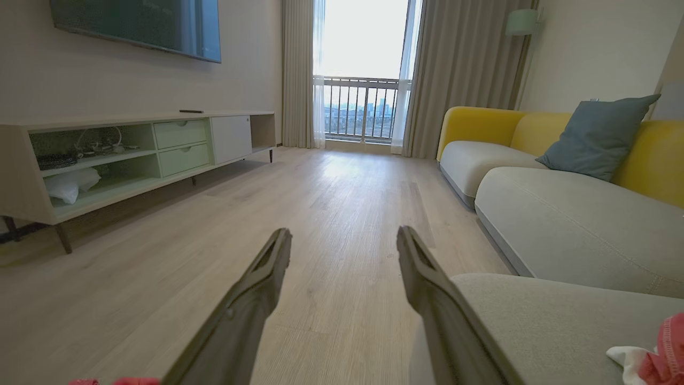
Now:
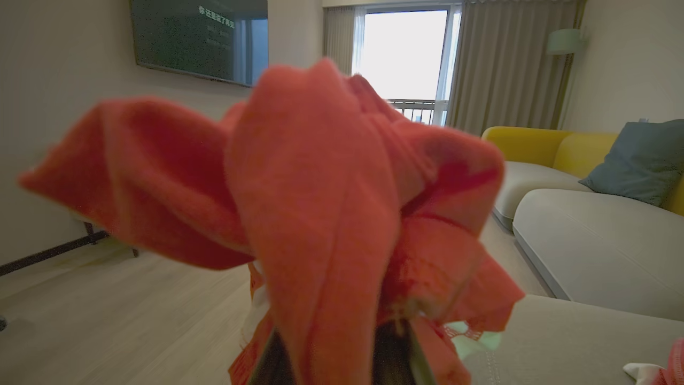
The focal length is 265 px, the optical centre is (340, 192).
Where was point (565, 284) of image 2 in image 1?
[525, 259]
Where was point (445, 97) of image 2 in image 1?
[409, 77]
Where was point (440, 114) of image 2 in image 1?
[404, 93]
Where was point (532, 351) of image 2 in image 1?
[511, 341]
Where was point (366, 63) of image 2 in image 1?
[328, 40]
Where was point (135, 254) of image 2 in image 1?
[68, 251]
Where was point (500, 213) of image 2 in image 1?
[462, 191]
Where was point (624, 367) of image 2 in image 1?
[607, 351]
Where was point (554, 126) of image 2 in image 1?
[512, 106]
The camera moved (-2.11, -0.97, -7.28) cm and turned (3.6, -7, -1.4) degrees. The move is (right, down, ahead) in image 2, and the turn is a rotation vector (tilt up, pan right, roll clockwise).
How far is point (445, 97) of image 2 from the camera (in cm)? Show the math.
Same point in image 1: (409, 77)
Lens distortion: small
With the camera's turn undone = (409, 77) rotated by (-3.6, 7, 1.4) degrees = (445, 94)
Parallax in y = 94 - 97 = -3 px, too small to triangulate
Depth by eye ≈ 350.0 cm
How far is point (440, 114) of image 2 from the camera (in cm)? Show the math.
Same point in image 1: (404, 93)
Lens distortion: small
With the camera's turn undone = (404, 93) rotated by (-3.6, 7, 1.4) degrees = (440, 110)
Parallax in y = 110 - 114 = -4 px, too small to triangulate
Depth by eye ≈ 357.8 cm
